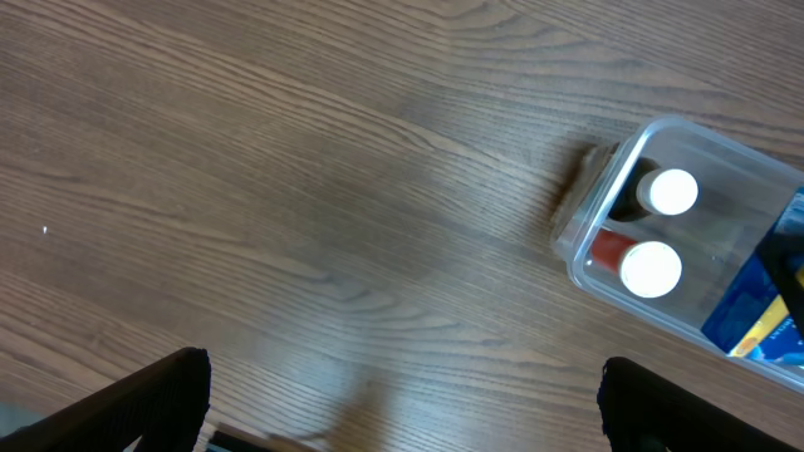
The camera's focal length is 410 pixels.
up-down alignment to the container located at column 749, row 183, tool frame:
Down 4.3 cm
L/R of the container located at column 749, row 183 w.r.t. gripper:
Right
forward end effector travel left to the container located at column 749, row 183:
24.7 cm
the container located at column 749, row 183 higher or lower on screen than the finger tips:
Higher
